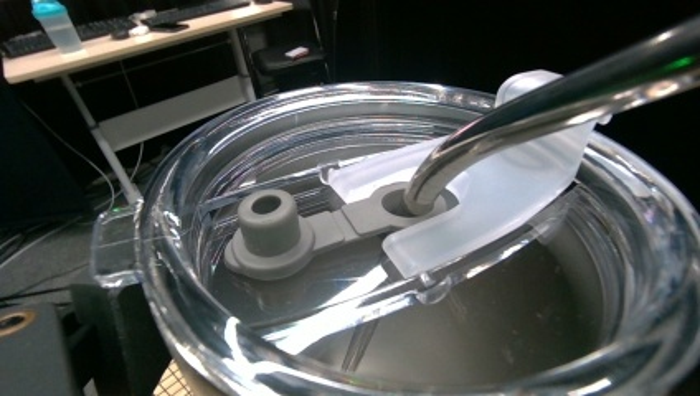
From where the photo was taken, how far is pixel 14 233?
5.378 feet

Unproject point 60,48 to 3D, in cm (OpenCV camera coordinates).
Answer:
(-99.2, -51.3, 121.6)

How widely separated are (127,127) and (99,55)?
601mm

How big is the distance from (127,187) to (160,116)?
15.54 inches

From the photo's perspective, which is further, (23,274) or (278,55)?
(278,55)

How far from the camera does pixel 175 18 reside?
4.788 feet

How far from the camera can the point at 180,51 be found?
1.764 metres

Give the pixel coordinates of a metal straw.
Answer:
[529,106]

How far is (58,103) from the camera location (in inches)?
59.70

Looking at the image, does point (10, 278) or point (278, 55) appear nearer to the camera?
point (10, 278)

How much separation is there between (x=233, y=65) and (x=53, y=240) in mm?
1220

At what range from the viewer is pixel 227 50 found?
1.928 metres

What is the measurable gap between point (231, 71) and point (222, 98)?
15.8 centimetres

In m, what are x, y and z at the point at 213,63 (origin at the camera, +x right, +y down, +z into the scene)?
(-0.730, -0.723, 1.909)

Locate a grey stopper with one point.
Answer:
(269, 233)

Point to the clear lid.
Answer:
(397, 248)

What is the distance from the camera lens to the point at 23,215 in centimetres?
150.3

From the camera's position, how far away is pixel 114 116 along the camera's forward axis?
1693 millimetres

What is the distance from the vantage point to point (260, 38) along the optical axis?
221.3 cm

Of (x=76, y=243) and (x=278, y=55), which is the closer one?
(x=76, y=243)
